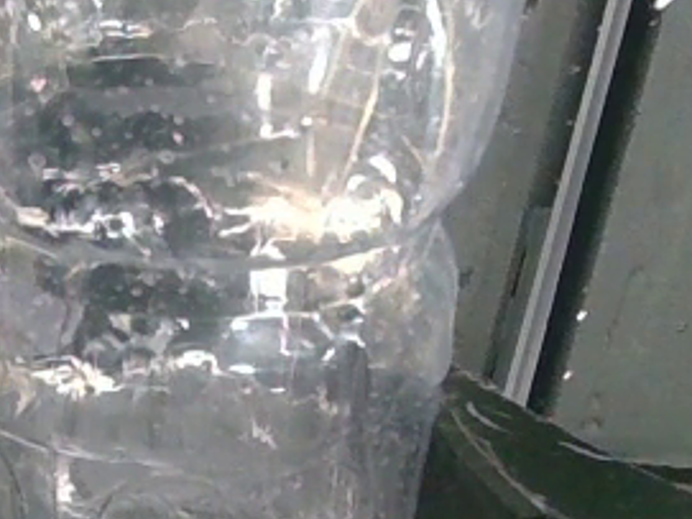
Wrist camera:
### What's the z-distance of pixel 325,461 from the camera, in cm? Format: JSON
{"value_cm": 10.5}

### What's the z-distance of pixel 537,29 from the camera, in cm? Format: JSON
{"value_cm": 22.4}

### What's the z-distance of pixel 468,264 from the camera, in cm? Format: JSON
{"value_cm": 23.9}

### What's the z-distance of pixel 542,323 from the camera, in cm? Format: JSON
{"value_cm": 24.2}

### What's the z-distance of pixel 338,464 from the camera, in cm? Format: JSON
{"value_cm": 10.5}

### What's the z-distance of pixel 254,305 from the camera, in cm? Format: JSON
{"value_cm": 9.8}

